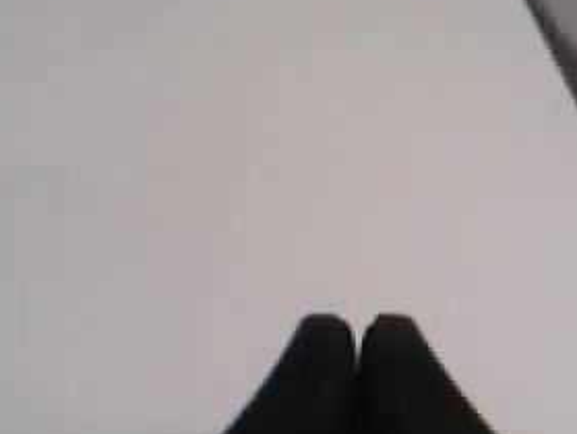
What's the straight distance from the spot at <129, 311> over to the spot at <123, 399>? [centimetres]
6.3
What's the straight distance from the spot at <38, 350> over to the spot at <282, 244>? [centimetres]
19.0
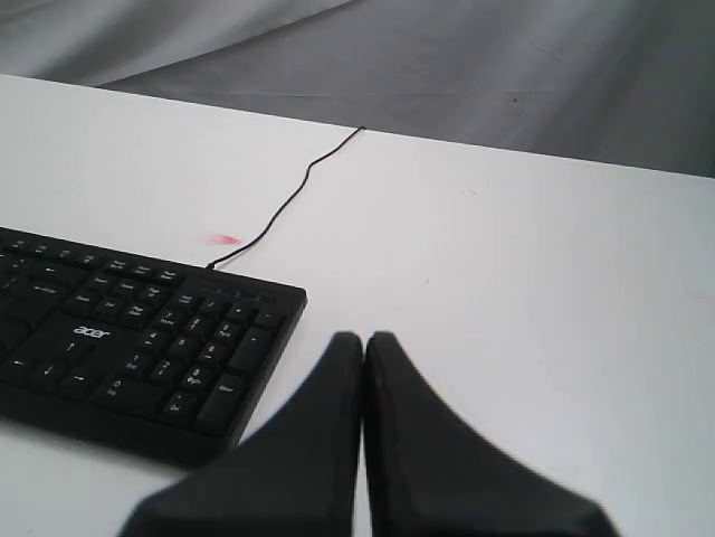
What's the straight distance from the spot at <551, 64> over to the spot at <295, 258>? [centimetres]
89.8
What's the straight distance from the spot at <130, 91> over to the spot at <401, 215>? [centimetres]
105.2
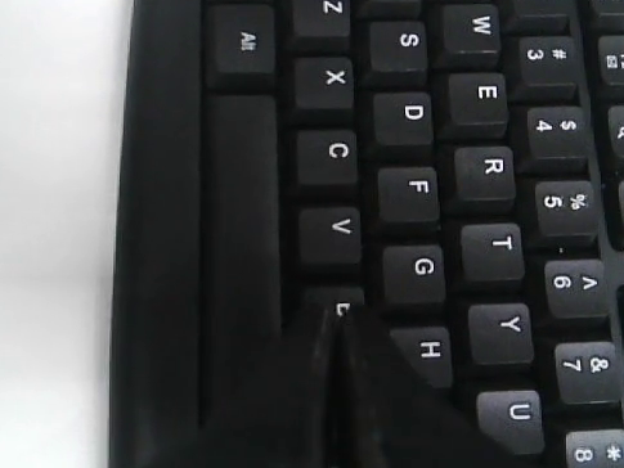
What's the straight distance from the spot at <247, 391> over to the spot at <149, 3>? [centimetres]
11.4
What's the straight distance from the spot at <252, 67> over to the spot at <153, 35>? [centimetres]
2.8
